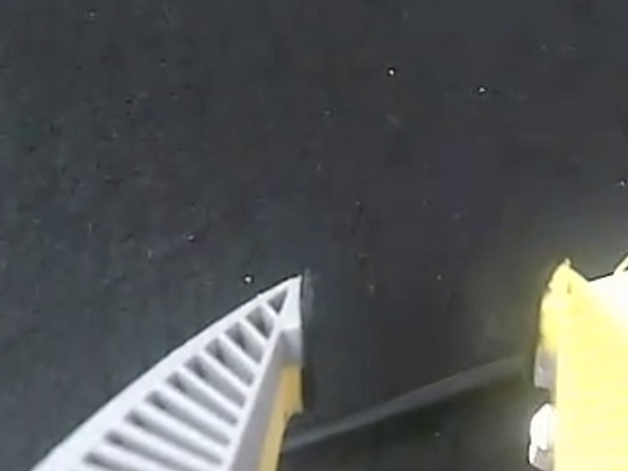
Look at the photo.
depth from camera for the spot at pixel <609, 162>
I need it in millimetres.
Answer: Approximately 215 mm.
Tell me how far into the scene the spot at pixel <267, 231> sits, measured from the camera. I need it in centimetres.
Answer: Approximately 20.6 cm.
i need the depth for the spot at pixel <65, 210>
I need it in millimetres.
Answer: 209 mm, roughly.
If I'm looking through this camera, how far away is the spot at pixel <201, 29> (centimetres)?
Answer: About 23.3 cm from the camera.
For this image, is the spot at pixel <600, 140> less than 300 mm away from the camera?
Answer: yes
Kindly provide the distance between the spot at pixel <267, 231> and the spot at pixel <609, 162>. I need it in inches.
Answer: Looks like 3.7 in.
